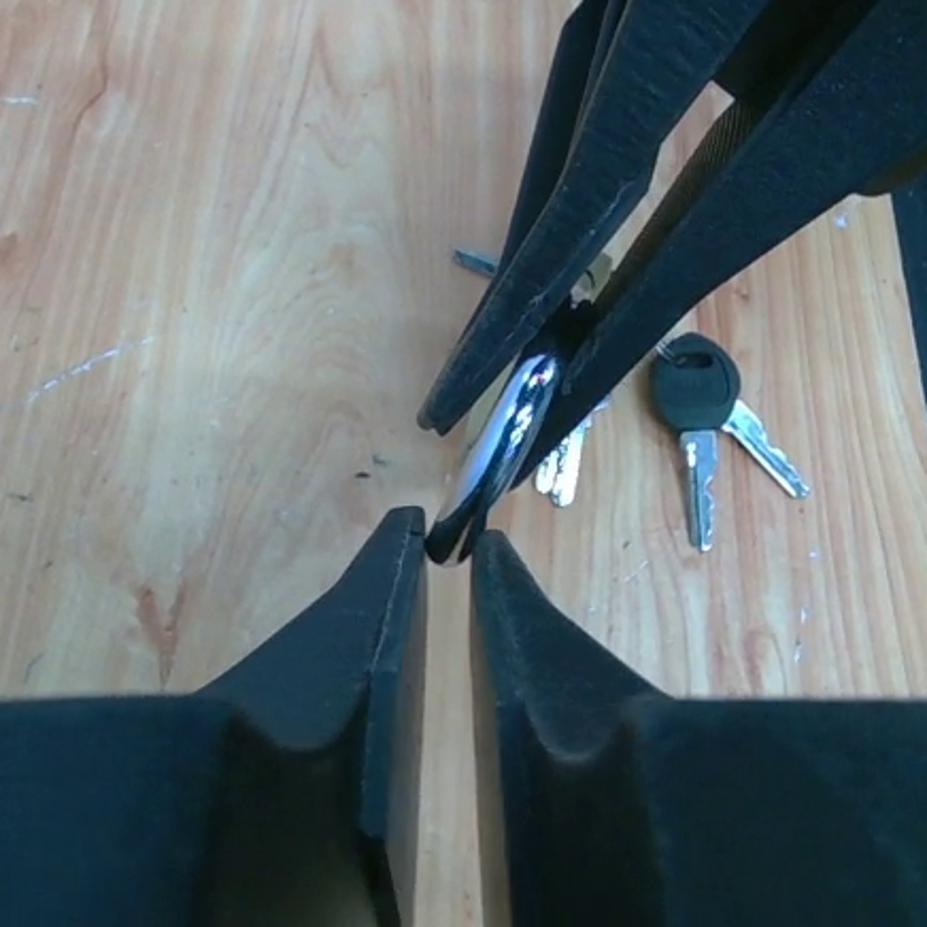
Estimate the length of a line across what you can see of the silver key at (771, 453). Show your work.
Actual size ≈ 3.0 cm
Endpoints: (732, 413), (808, 492)
Size in the image = √((808 - 732)² + (492 - 413)²) = 110 px
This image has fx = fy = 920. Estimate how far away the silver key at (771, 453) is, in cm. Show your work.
Distance from the camera = focal length · actual size / size in the image = 920 · 3.0 / 110 = 25.1 cm
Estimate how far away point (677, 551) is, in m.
0.237
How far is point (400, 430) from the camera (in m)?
0.240
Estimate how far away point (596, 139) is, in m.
0.108
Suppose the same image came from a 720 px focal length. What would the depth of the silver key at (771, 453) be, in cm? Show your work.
Distance from the camera = focal length · actual size / size in the image = 720 · 3.0 / 110 = 19.6 cm
